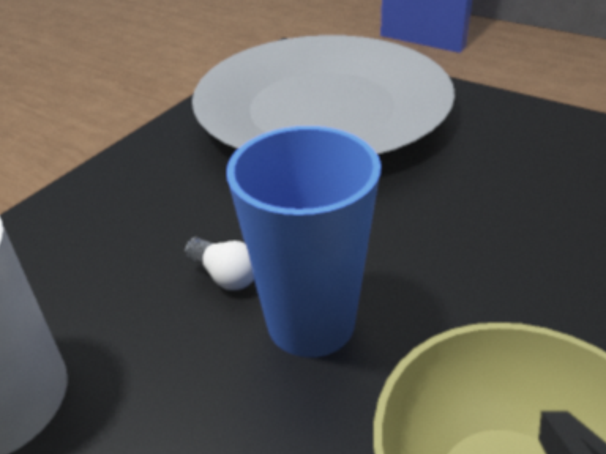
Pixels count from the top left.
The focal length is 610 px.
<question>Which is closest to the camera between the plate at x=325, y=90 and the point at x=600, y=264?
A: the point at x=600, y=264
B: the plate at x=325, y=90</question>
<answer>A</answer>
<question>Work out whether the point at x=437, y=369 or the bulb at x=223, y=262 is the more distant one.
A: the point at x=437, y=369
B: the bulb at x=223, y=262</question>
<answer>B</answer>
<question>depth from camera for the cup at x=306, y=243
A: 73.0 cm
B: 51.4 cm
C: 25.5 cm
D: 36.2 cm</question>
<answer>C</answer>
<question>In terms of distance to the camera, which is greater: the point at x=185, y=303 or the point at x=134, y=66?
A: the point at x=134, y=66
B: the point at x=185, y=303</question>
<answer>A</answer>
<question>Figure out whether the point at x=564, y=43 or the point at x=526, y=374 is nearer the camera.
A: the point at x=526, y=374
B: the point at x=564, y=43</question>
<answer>A</answer>
